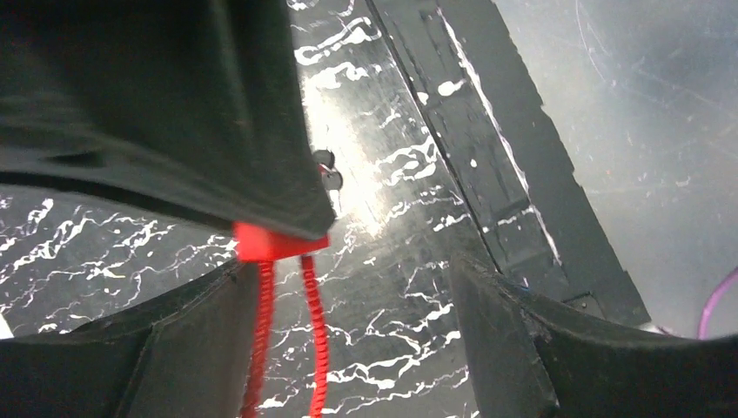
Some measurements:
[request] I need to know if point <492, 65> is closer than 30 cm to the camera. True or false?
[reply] False.
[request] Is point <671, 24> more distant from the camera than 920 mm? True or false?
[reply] False.
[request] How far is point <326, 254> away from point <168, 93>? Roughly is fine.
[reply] About 41 cm.
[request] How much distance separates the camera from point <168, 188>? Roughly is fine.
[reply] About 8 cm.
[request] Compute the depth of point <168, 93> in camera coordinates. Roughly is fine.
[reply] About 7 cm.
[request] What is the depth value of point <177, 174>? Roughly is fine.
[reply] About 7 cm.
